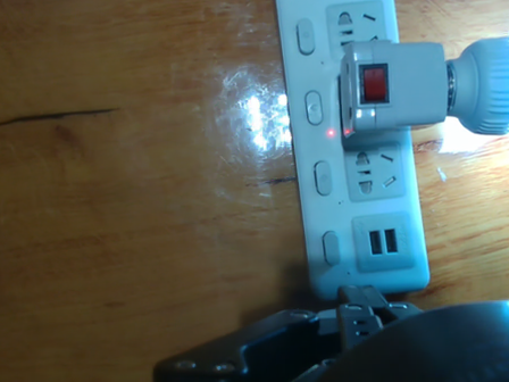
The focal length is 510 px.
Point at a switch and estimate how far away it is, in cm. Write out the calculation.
Location: (306, 40)
Opposite edges: (305, 18), (305, 55)
Apparent size = 55 - 18 = 37 px
True size: about 2.2 cm
Distance from the camera = focal length * true size / apparent size = 510 * 2.2 / 37 = 30.3 cm
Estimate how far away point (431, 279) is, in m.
0.333
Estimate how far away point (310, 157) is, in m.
0.307
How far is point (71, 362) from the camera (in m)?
0.341
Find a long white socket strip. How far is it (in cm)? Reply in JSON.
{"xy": [365, 229], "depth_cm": 30.5}
